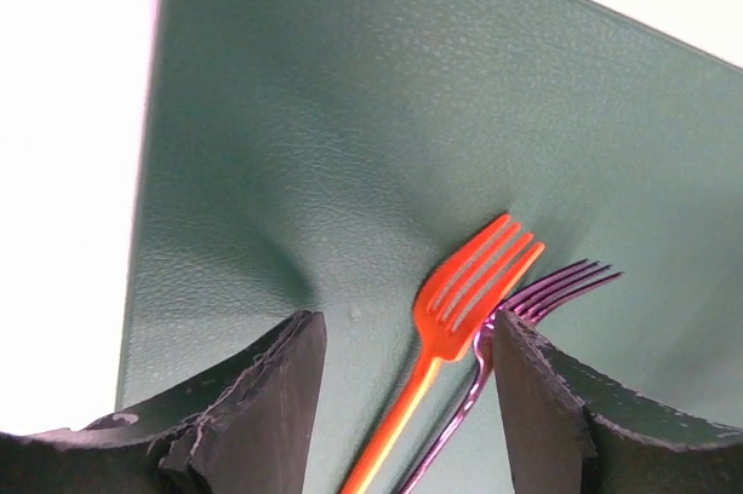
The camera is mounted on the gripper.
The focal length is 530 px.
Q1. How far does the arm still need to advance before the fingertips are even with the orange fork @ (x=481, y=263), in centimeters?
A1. Around 2.7 centimeters forward.

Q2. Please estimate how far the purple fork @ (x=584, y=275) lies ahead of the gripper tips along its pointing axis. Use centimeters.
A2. The purple fork @ (x=584, y=275): 4.1 centimeters.

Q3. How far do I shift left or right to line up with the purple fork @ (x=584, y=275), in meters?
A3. Maybe 0.066 meters right.

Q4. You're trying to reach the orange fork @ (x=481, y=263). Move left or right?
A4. Easy: right.

